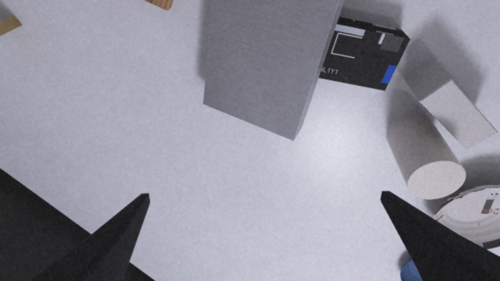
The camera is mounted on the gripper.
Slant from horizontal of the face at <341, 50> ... 0 deg
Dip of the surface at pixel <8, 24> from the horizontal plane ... 90 deg
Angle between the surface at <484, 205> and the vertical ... 90 deg
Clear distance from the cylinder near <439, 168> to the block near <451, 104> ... 0.9 centimetres
